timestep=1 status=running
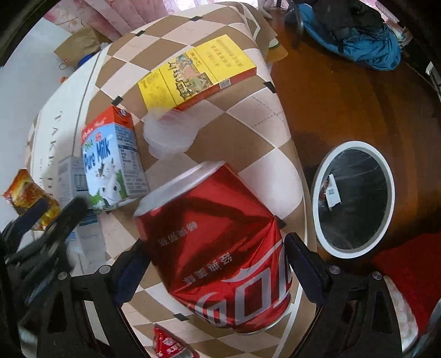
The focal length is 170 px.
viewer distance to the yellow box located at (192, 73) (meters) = 0.132
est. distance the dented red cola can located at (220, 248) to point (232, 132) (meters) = 0.090
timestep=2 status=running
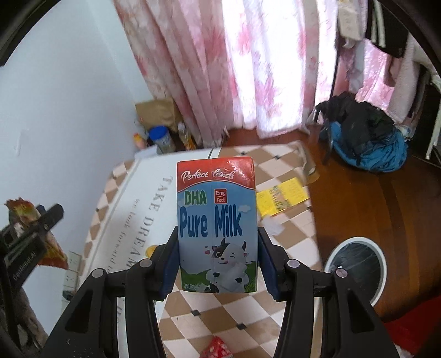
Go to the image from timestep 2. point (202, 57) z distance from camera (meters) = 0.622
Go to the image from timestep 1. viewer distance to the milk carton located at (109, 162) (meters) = 0.125
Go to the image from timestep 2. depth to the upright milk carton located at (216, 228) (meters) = 0.102
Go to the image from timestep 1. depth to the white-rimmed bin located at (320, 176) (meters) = 0.275
